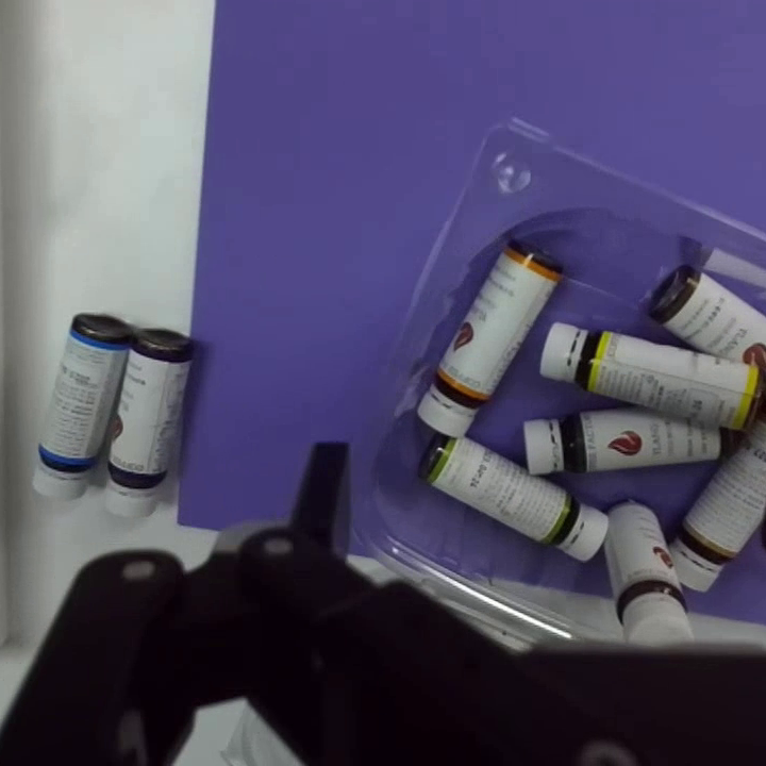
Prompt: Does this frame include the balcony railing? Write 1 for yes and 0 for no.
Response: 0

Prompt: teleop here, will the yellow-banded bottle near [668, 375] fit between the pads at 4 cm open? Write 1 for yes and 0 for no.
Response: 1

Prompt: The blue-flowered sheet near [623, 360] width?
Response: I can't spot any blue-flowered sheet.

